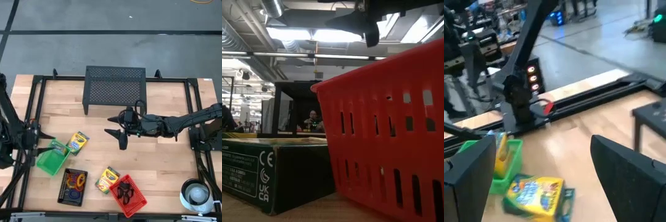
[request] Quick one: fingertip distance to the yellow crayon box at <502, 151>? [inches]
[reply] 11.5
